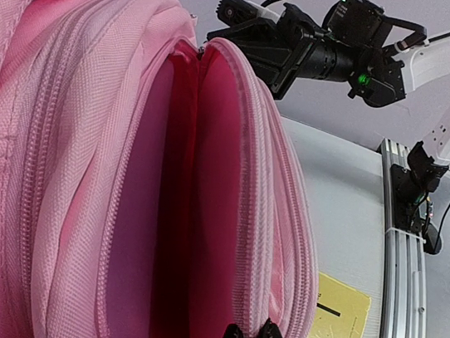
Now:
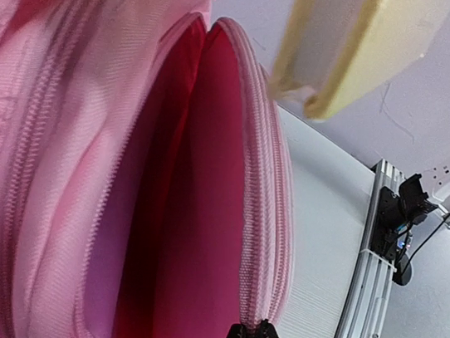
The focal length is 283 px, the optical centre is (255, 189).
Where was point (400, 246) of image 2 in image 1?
[423, 217]
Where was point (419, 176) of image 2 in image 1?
[421, 143]
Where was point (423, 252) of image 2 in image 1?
[448, 218]
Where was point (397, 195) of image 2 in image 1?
[407, 169]
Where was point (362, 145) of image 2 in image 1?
[362, 131]
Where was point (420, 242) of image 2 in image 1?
[443, 210]
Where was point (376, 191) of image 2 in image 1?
[386, 170]
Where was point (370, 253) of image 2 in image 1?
[396, 231]
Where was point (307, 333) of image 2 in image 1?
[354, 322]
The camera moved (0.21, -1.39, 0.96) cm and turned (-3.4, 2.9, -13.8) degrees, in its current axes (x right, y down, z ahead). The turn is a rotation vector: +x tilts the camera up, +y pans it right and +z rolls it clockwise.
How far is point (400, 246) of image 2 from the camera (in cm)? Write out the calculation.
Match in image 1: (423, 217)
Lens distortion: too large to triangulate
Estimated depth ≈ 60.3 cm
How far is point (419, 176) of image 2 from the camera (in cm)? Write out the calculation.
Match in image 1: (421, 143)
Lens distortion: too large to triangulate
Estimated depth ≈ 51.5 cm
